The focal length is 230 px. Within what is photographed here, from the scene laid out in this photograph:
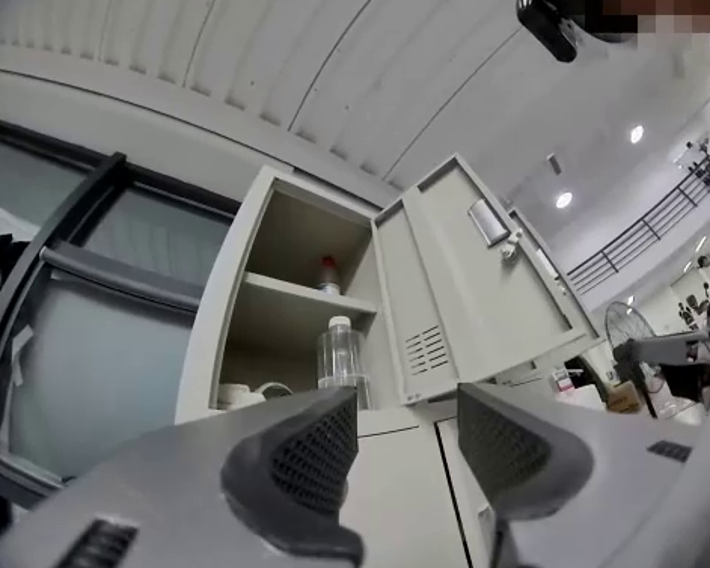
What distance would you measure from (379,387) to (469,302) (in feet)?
0.698

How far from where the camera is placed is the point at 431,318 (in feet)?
1.090

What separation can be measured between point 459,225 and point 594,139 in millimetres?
5973

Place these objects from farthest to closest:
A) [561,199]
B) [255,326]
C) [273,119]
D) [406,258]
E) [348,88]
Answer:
[561,199], [273,119], [348,88], [255,326], [406,258]

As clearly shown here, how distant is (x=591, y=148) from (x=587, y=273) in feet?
11.015

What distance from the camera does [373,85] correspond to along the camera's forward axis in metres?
1.055

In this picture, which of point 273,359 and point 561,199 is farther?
point 561,199

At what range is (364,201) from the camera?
1517mm

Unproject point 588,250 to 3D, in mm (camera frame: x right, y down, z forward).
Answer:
(6282, -846, 4139)

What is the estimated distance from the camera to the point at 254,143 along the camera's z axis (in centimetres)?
114.8

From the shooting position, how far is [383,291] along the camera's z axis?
0.422m

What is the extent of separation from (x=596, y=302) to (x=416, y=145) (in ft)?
21.393

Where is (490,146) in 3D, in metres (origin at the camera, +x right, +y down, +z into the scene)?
(0.959, -1.024, 1.305)

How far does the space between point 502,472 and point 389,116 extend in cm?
161.0

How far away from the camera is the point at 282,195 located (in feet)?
1.585

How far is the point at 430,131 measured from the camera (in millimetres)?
1270

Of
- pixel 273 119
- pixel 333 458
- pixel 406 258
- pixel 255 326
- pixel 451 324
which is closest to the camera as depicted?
pixel 333 458

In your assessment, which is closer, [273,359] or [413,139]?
[273,359]

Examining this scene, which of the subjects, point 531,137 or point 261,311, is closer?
point 261,311

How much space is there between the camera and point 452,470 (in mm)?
262

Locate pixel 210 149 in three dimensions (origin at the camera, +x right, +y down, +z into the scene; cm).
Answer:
(-81.0, -69.3, 106.0)

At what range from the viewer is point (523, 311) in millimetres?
227

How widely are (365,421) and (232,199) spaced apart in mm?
1467
